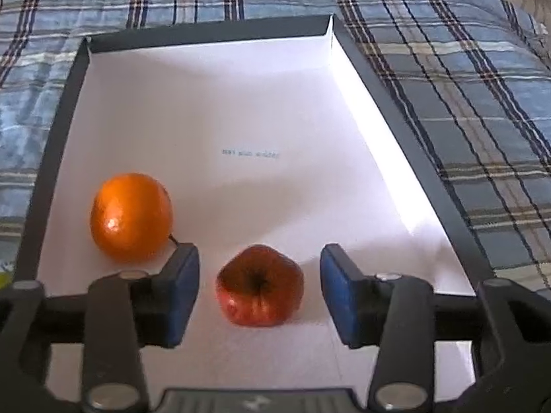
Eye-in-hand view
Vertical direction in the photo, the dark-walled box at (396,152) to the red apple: down.
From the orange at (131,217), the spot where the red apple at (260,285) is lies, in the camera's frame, 5cm right, 2cm down and 3cm back.
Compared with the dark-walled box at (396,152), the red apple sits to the left in the photo.
